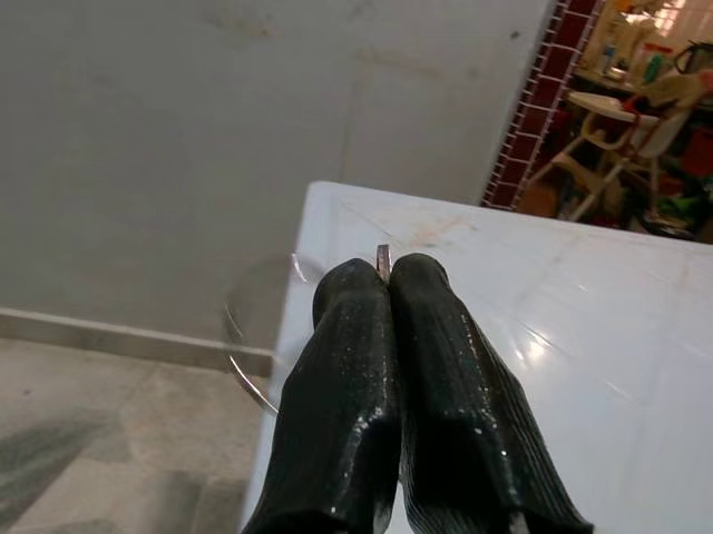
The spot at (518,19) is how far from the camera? 81.6 cm
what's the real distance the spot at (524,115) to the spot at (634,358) 62.0 cm
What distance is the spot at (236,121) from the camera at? 91.3 cm
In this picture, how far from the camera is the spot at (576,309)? 40.0 cm
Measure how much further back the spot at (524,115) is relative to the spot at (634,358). 50.0 cm
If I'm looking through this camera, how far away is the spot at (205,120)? 91.5 cm
